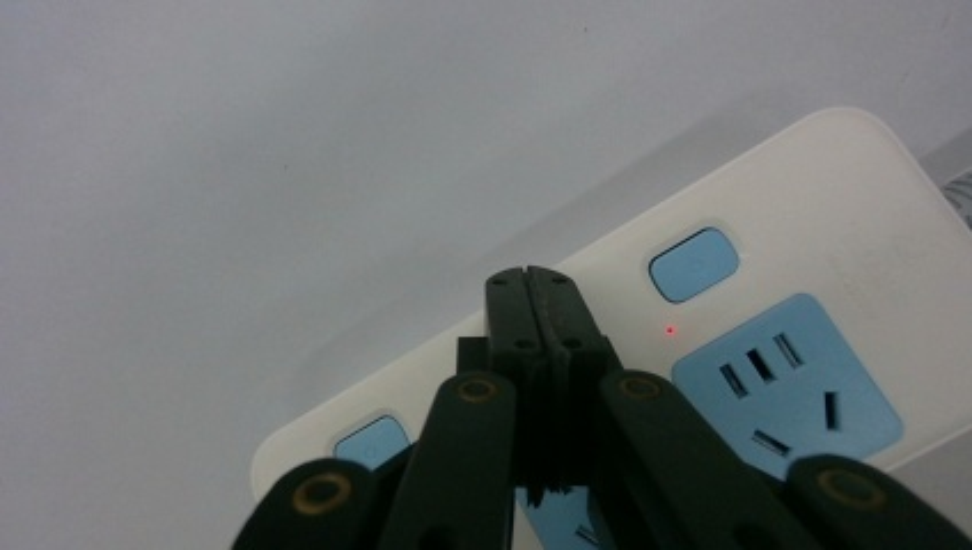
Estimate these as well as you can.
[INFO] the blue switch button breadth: 0.5 inches.
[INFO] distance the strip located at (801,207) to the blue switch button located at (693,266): 1.0 inches.
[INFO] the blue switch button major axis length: 0.7 inches.
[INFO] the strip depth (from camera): 4.2 inches.
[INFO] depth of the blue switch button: 4.2 inches.
